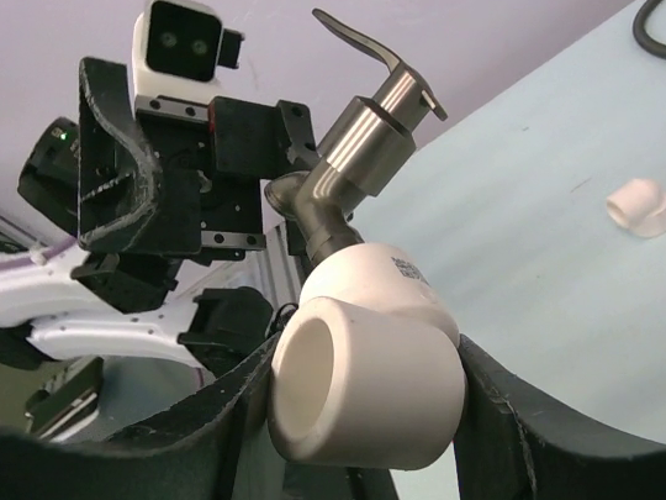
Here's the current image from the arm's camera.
Since the white elbow fitting seen at column 639, row 208 won't move, the dark metal faucet seen at column 368, row 143 must go to the right in the image to meet it.
the depth move for the white elbow fitting seen at column 639, row 208 to reach the dark metal faucet seen at column 368, row 143, relative to the camera, is closer
